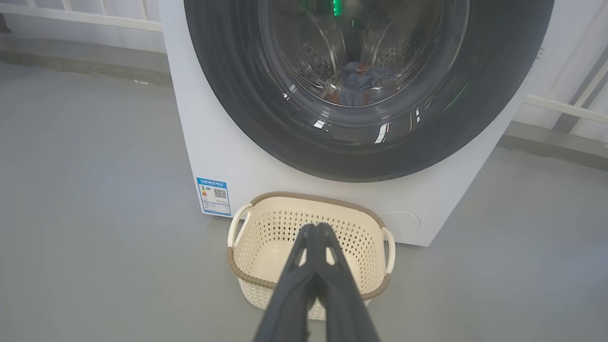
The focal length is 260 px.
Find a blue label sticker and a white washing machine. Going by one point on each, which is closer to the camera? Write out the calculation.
Blue label sticker: pixel (212, 188), depth ≈ 56.1 cm
White washing machine: pixel (412, 86), depth ≈ 42.3 cm
Compare the depths: 42.3 < 56.1
Closer: white washing machine
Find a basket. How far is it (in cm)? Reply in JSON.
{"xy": [280, 210], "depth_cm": 56.4}
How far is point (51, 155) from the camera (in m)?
0.694
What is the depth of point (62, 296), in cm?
44.0
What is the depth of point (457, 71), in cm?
36.6
